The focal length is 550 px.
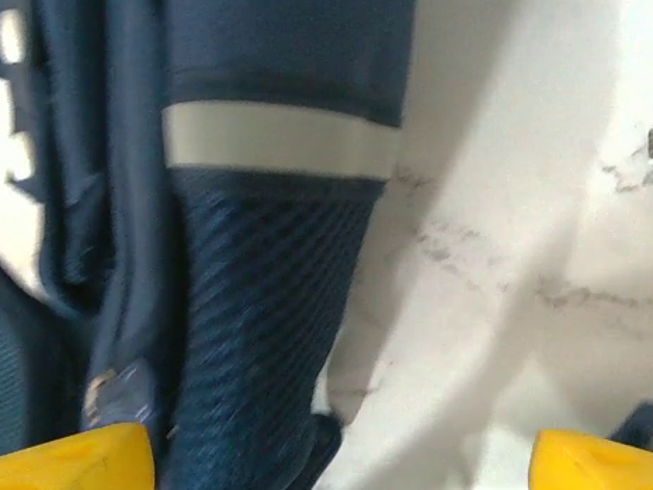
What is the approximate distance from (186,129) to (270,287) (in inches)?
1.25

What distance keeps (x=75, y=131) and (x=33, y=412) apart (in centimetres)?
8.4

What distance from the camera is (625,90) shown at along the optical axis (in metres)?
0.108

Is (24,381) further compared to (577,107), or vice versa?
(24,381)

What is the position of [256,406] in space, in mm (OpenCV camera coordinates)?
(-13, 31, 106)

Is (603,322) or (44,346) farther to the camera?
(44,346)

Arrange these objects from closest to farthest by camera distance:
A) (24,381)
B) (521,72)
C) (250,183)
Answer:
(250,183) → (521,72) → (24,381)

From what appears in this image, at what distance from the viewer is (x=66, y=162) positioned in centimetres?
14.1

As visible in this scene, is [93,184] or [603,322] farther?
[93,184]

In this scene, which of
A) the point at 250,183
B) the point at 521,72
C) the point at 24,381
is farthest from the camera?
the point at 24,381

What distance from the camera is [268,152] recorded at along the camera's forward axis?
0.097 m

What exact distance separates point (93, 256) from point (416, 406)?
0.093 meters

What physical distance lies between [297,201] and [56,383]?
0.109m

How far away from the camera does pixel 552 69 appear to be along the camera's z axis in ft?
0.380

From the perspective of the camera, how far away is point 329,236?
0.105 metres

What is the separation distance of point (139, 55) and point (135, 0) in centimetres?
1.1

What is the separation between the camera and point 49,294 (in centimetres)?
15.2

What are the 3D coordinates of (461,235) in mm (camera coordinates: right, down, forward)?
(32, -2, 132)

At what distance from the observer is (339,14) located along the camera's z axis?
0.312 ft

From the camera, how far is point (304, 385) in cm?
11.2

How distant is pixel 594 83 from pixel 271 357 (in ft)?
0.279

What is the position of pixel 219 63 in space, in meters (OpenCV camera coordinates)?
(-0.018, -0.031, 0.095)

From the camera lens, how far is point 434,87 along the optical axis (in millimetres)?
134
